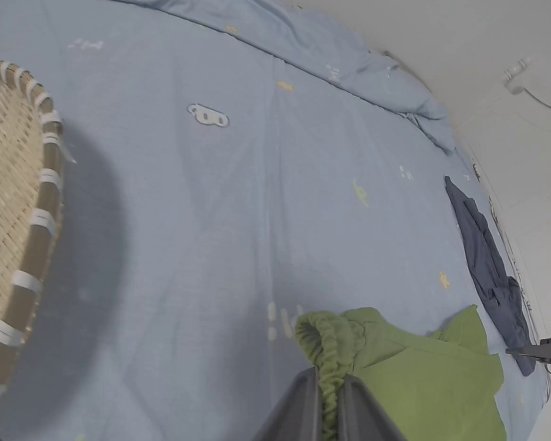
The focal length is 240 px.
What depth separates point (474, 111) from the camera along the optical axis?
94.4 centimetres

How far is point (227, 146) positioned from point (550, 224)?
1.091m

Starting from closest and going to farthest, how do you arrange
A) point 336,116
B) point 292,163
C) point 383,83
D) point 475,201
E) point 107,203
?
1. point 107,203
2. point 292,163
3. point 336,116
4. point 383,83
5. point 475,201

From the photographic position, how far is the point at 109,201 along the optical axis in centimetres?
19.2

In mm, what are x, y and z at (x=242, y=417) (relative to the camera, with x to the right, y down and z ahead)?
(-32, 144, 150)

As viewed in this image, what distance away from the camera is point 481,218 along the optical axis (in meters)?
0.563

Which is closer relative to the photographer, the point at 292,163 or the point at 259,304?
the point at 259,304

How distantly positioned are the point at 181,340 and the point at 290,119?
32.5 centimetres

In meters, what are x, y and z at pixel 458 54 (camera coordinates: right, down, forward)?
(1.136, -1.171, 1.169)

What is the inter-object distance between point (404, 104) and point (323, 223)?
0.599 metres

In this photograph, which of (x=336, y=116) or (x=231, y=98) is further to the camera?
(x=336, y=116)

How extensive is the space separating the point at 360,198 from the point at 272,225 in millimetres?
162

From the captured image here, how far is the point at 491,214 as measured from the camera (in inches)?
28.81

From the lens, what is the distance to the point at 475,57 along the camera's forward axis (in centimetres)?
102.4

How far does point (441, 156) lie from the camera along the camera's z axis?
0.696 meters

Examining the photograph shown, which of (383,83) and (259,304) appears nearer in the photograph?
(259,304)

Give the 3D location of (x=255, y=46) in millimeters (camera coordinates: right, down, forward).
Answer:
(-55, -351, 449)

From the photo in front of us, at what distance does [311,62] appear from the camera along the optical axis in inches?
19.46

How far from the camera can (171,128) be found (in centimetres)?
25.7

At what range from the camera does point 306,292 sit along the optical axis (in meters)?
0.228

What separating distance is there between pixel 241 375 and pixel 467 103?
152.0cm

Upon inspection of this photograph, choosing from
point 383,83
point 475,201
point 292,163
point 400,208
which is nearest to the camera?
point 292,163

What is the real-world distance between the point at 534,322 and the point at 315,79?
1061 millimetres
